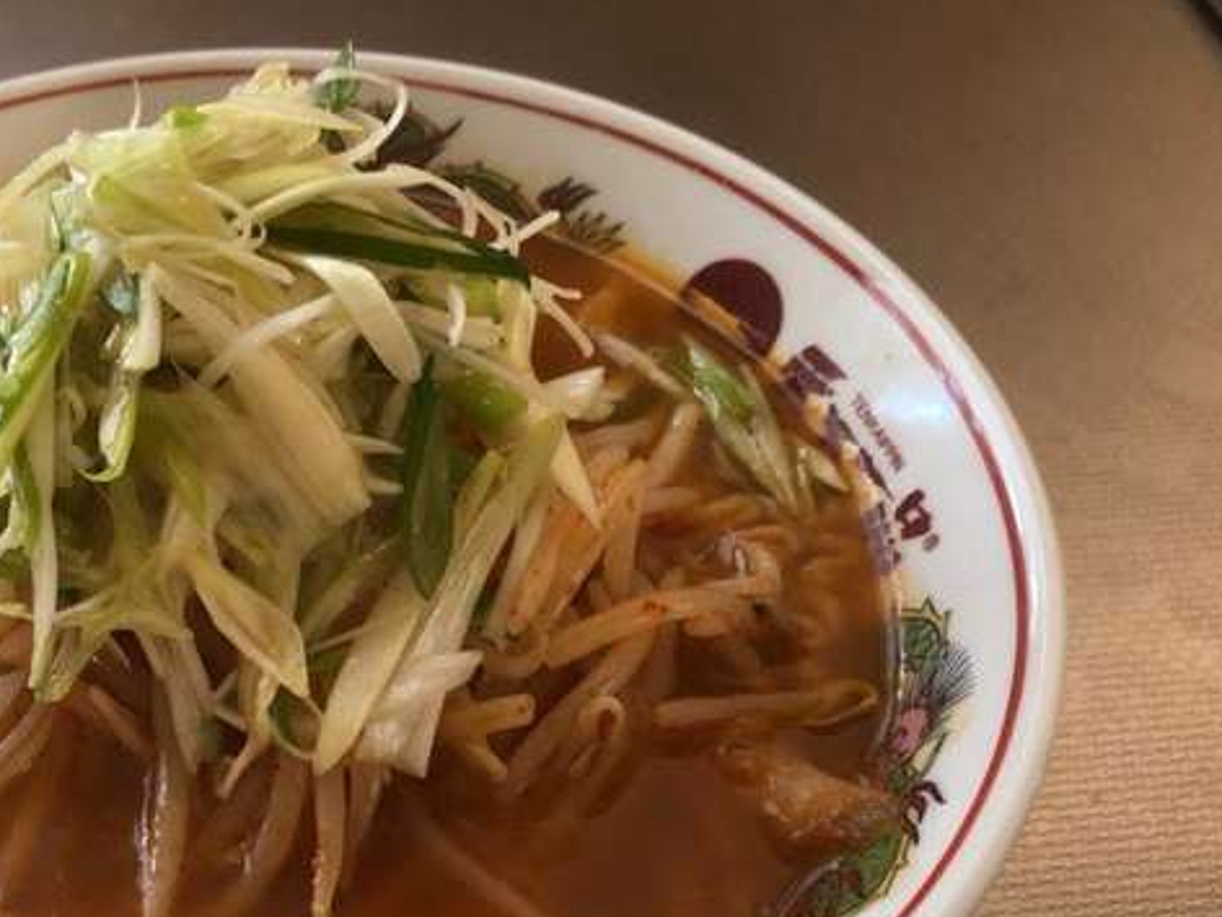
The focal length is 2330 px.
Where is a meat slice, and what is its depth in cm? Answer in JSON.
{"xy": [806, 796], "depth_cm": 30.3}
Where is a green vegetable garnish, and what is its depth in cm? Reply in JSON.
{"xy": [226, 426], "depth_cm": 29.4}
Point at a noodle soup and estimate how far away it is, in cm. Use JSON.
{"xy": [255, 656], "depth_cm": 29.5}
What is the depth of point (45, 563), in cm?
29.2
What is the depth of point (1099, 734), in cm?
36.3
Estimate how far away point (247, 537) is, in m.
0.298
